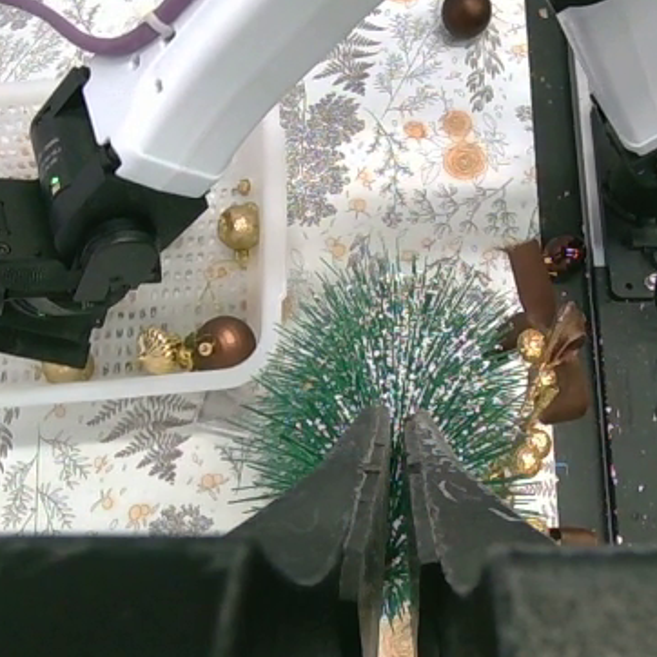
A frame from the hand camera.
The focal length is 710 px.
Question: How far is the gold ball at (532, 342) beyond where the jaws currently end, along the gripper axis (mm)?
Answer: 122 mm

Question: Sideways, where's the gold ball at (532, 342) compared to the fingertips (mm)?
Answer: right 59 mm

